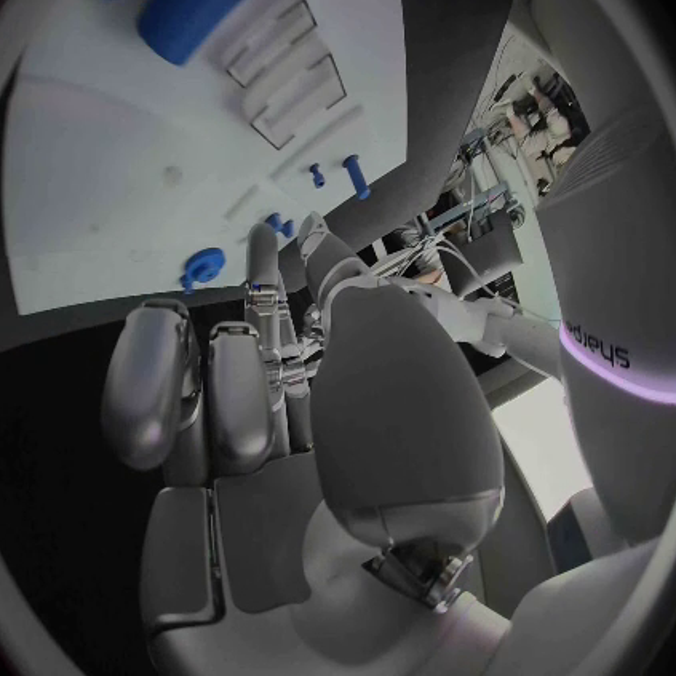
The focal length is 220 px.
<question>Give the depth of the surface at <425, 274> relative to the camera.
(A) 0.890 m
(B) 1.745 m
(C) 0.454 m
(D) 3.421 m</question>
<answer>B</answer>
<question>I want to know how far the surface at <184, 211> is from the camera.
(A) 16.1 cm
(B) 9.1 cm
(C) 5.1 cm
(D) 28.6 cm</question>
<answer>A</answer>
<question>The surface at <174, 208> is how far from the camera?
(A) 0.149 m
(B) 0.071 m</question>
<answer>A</answer>
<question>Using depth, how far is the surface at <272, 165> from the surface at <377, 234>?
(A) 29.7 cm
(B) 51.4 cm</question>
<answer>B</answer>
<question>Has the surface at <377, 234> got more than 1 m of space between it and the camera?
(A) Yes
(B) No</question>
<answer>B</answer>
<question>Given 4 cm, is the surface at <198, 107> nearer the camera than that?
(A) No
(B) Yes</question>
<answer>A</answer>
